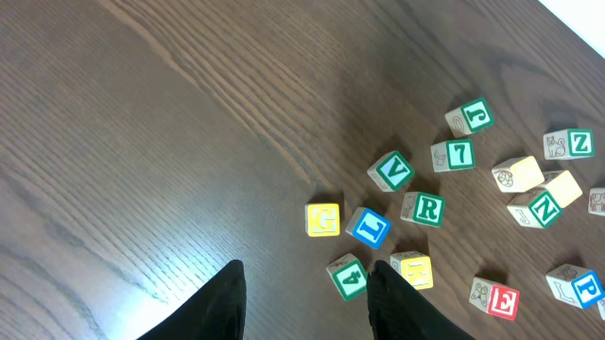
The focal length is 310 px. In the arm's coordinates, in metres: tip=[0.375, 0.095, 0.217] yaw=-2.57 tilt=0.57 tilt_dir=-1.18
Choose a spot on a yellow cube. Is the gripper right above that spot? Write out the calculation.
Yellow cube: at (322, 212)
Where the gripper would land: (278, 225)
Offset right in the image ≈ 0.041 m
Offset up in the image ≈ 0.014 m
Image right, in the arm's axes = (cos(yaw), sin(yaw)) = (cos(-2.57), sin(-2.57)) = (-0.841, -0.541)
Image up, in the arm's axes = (-sin(yaw), cos(yaw)) = (0.541, -0.841)
Move = offset right · image right + offset up · image up = 0.041 · (-0.841, -0.541) + 0.014 · (0.541, -0.841) = (-0.027, -0.034) m
Target = tip + move = (0.375, 0.095) + (-0.027, -0.034) = (0.348, 0.061) m
Distance to move = √((-0.027)² + (-0.034)²) = 0.043 m
Lined up (within 0.02 m)? 0.043 ≥ 0.02, so no
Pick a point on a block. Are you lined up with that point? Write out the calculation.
Block: at (517, 173)
Where the gripper would land: (278, 225)
Offset right in the image ≈ 0.243 m
Offset up in the image ≈ 0.056 m
Image right, in the arm's axes = (cos(yaw), sin(yaw)) = (cos(-2.57), sin(-2.57)) = (-0.841, -0.541)
Image up, in the arm's axes = (-sin(yaw), cos(yaw)) = (0.541, -0.841)
Move = offset right · image right + offset up · image up = 0.243 · (-0.841, -0.541) + 0.056 · (0.541, -0.841) = (-0.174, -0.179) m
Target = tip + move = (0.375, 0.095) + (-0.174, -0.179) = (0.201, -0.084) m
Distance to move = √((-0.174)² + (-0.179)²) = 0.250 m
Lined up (within 0.02 m)? 0.250 ≥ 0.02, so no
